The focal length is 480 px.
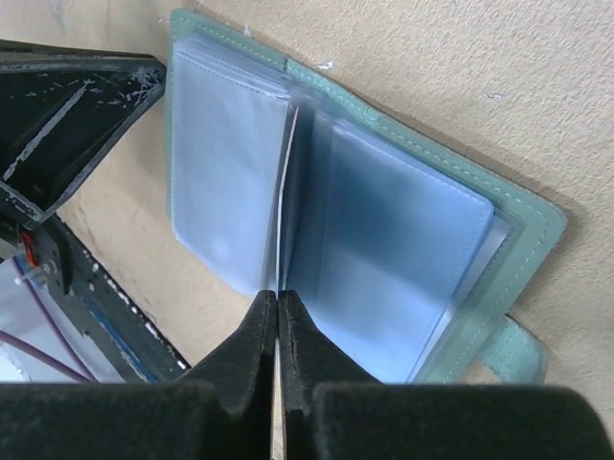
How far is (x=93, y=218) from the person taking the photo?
337 mm

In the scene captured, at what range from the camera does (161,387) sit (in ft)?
0.112

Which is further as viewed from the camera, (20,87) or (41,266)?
(41,266)

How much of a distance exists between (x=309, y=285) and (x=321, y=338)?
84 millimetres

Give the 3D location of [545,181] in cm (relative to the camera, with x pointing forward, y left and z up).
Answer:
(12.5, -6.1, 1.2)

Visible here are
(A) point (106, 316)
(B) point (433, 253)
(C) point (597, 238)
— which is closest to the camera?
(C) point (597, 238)

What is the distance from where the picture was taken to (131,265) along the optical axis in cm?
32.2

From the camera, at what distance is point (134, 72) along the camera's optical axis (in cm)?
19.1

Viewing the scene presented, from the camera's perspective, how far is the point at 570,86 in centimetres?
11.3

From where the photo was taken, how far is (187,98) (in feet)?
0.600

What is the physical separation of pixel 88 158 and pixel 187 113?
0.048m

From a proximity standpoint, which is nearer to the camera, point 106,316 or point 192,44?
point 192,44

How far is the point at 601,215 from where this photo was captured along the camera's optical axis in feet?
0.390

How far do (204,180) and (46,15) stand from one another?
16.5 centimetres

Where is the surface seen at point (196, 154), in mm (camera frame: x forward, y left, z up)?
(191, 45, 31)

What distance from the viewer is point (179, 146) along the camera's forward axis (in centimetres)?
19.8

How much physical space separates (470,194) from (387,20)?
0.177 feet

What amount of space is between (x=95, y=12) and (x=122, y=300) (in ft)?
0.674

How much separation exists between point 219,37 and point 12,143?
9.0cm

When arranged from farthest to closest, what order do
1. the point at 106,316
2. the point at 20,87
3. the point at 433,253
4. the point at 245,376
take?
the point at 106,316 → the point at 20,87 → the point at 433,253 → the point at 245,376

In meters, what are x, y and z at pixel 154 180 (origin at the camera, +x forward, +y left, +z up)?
(0.257, 0.084, 0.027)

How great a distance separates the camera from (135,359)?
38.0cm

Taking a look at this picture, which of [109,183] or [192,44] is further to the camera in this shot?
[109,183]
